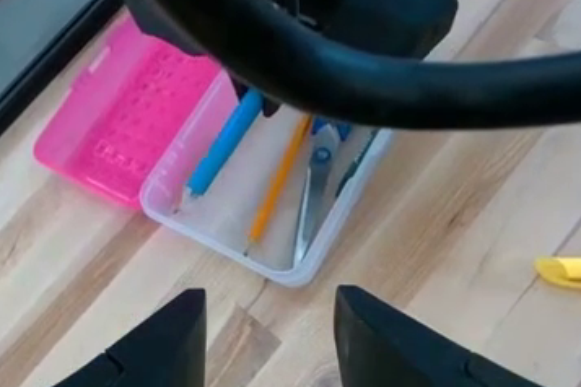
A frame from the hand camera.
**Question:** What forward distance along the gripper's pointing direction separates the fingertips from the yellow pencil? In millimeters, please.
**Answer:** 253 millimetres

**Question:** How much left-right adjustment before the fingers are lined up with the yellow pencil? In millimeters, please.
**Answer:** right 27 millimetres

